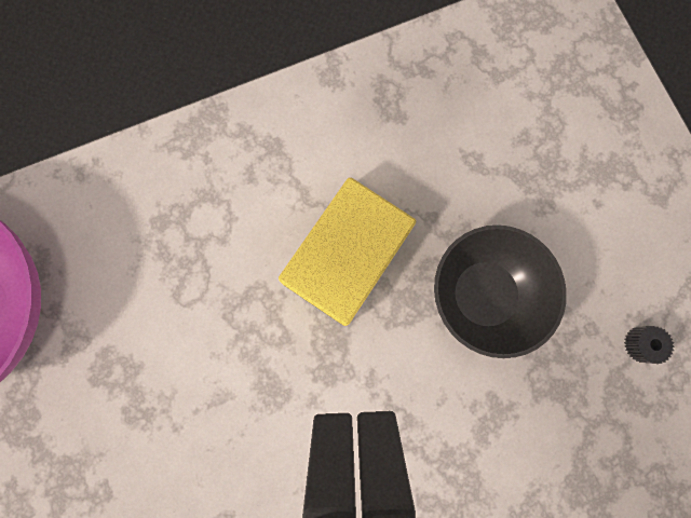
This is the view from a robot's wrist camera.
The photo places the gear located at (649, 344) at a depth of 36.3 cm.
Seen from the camera, point (89, 122) lies further off than point (107, 329) by about 99.8 cm.
The camera is separated from point (294, 191) by 39.1 cm.
For the sponge located at (347, 251) versus point (402, 43), closer to the camera is the sponge located at (347, 251).
In camera coordinates, the bowl located at (500, 291) has a depth of 37.9 cm.
